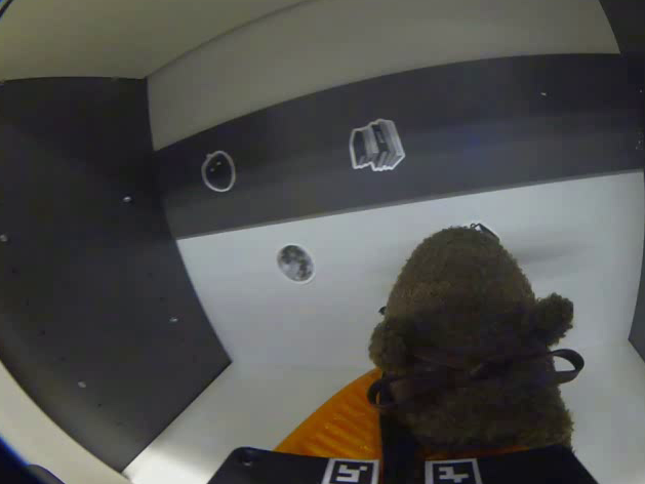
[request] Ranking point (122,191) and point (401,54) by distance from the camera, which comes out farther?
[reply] point (122,191)
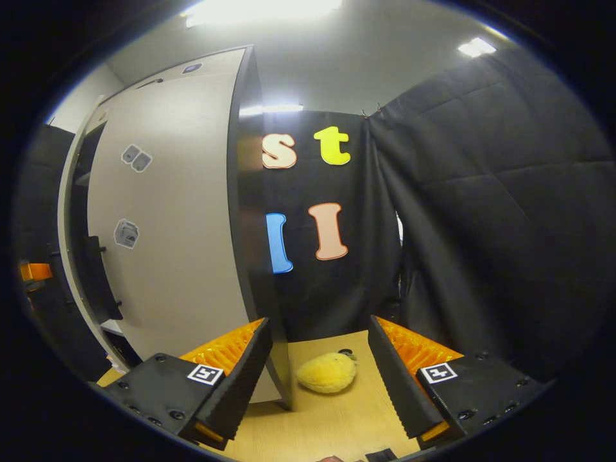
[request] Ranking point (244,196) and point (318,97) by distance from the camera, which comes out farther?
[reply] point (318,97)
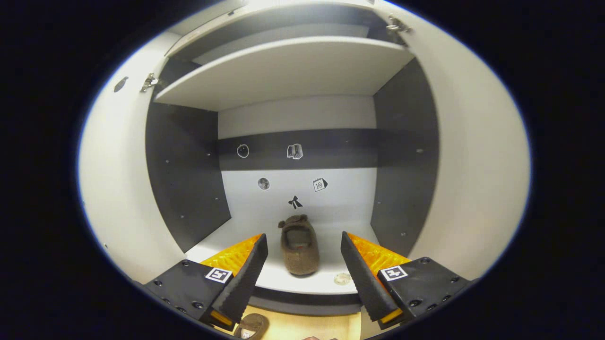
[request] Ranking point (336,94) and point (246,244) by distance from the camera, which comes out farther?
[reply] point (336,94)
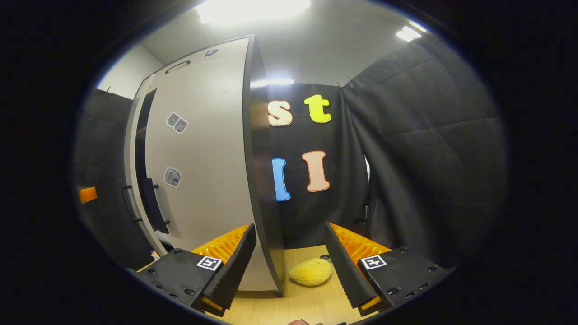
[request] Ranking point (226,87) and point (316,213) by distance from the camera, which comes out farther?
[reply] point (316,213)
